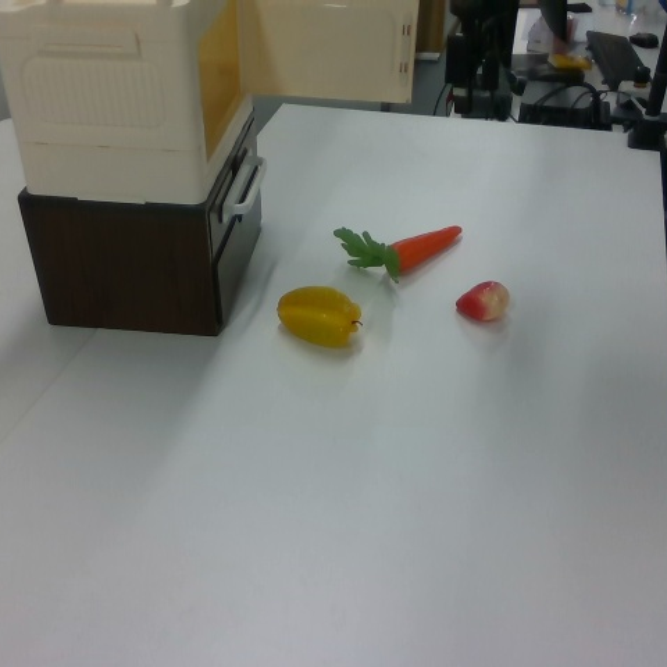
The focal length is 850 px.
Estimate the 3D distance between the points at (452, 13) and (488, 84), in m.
0.136
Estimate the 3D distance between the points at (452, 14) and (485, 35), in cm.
4.9
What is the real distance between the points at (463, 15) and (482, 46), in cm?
4.6
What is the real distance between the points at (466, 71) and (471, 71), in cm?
2.1
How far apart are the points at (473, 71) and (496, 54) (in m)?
0.082
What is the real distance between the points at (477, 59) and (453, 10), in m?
0.066
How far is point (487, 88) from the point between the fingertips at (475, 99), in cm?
4.3
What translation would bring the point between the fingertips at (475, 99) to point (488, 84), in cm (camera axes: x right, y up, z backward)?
2.3, 2.8, -2.5
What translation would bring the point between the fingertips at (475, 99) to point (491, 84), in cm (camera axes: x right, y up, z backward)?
2.6, 2.7, -2.3
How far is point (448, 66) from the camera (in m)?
1.050
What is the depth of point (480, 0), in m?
1.023
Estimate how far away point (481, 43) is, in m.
1.061
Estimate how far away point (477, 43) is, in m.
1.058
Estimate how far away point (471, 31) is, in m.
1.044
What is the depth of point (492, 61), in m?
1.137
